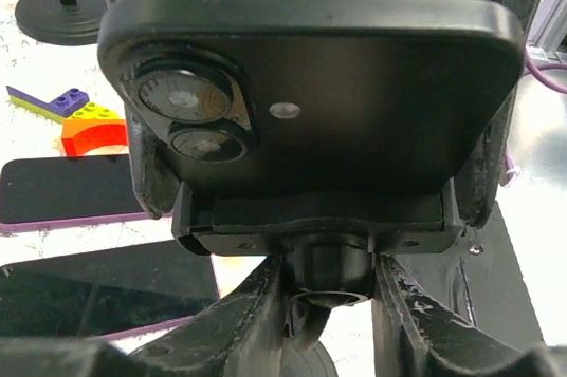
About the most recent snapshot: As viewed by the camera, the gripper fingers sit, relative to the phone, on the right.
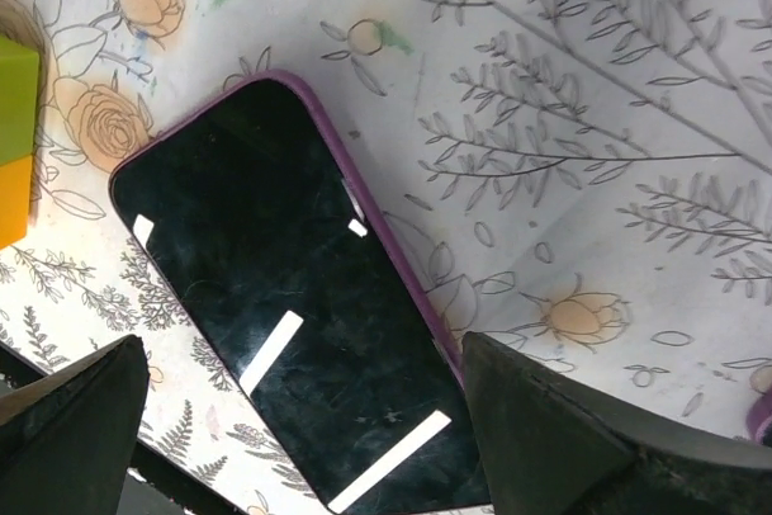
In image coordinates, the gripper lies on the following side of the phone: right.
